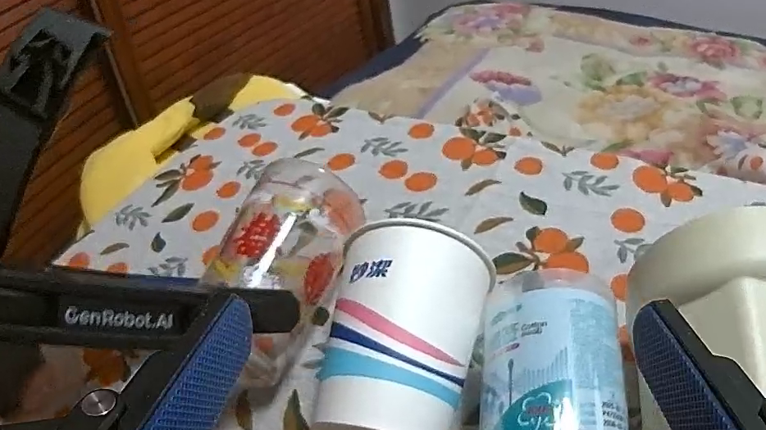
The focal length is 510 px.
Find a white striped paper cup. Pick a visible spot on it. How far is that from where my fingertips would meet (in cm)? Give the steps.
Where the fingertips would meet: at (446, 298), depth ≈ 12.9 cm
White striped paper cup: at (412, 290), depth ≈ 18.6 cm
Forward = object depth - fingertip depth = 18.6 - 12.9 = 5.7 cm
Right of the fingertips ≈ -1.2 cm
Down from the fingertips ≈ 1.3 cm
Straight-line distance = √(forward² + right² + down²) = √(5.7² + (-1.2)² + 1.3²) = 6.0 cm
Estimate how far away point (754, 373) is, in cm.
12.1
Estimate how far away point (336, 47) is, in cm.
120.2
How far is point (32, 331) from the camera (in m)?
0.098
